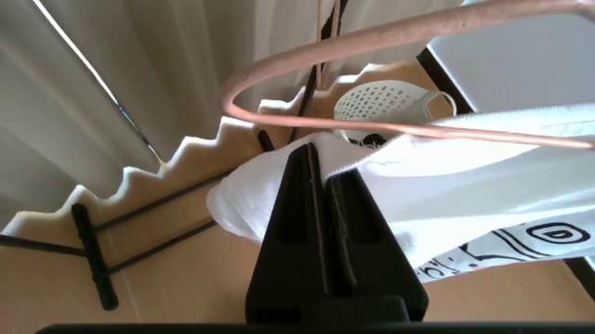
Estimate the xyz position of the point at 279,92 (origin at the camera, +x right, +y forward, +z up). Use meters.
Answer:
(-0.060, 1.187, 0.293)

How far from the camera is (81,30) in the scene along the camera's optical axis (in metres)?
0.598

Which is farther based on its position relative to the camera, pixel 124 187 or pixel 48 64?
pixel 124 187

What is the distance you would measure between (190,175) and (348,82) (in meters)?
0.833

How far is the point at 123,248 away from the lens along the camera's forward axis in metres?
1.112

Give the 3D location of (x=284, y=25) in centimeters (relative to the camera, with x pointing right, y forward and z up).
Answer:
(-2.8, 85.4, 40.0)

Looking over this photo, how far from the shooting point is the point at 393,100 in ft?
3.840

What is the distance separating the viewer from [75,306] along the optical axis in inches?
40.33

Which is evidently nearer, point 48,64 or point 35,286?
point 48,64

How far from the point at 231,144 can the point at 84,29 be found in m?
0.760

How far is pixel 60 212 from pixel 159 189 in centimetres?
35.6

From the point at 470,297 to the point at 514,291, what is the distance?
0.206m

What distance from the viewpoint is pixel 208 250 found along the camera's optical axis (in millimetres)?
1156

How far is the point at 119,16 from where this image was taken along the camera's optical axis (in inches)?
24.01

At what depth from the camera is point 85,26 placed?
1.957ft

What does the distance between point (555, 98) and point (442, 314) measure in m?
1.014

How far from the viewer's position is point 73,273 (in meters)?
1.060

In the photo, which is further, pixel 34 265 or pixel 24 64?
pixel 34 265

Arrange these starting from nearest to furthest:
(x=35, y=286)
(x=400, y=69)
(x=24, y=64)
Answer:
(x=24, y=64) < (x=35, y=286) < (x=400, y=69)

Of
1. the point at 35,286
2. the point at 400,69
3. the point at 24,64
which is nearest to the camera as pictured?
the point at 24,64

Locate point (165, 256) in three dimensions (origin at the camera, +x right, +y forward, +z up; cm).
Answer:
(-48.2, 112.5, -33.3)

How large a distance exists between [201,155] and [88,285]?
61.3 cm

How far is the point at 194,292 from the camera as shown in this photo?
1.094 metres
